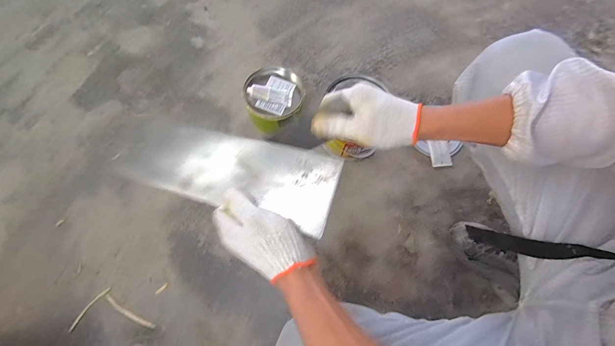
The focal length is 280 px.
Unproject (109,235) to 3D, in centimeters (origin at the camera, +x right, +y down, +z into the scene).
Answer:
(-48.2, 15.2, 68.9)

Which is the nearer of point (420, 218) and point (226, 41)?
point (420, 218)

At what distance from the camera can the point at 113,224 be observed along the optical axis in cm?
69.7

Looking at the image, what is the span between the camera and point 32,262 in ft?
2.175

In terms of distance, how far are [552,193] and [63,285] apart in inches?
38.16

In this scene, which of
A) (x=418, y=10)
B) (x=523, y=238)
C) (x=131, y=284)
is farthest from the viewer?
(x=418, y=10)

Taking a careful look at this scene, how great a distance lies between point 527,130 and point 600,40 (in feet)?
3.192

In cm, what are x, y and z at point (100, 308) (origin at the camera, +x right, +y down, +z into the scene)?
(-46.3, 30.3, 63.4)

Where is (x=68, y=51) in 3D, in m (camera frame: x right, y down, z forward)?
(-0.716, -0.364, 0.847)

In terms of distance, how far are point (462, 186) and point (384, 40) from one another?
0.494m

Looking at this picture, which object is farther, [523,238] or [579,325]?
[523,238]

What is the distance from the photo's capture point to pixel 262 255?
11.76 inches

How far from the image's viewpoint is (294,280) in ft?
0.957

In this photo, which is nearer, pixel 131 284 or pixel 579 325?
pixel 579 325

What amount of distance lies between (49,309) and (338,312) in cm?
70.2

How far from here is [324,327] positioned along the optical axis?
283mm

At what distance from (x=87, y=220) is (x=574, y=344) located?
3.075 ft

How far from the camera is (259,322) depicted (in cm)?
63.7

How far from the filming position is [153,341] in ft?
2.042

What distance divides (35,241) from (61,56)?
0.545 m

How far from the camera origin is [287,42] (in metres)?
0.858

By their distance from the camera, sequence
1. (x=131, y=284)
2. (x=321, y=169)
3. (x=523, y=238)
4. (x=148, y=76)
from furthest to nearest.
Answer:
(x=148, y=76), (x=131, y=284), (x=523, y=238), (x=321, y=169)

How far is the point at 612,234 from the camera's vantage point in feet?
1.236
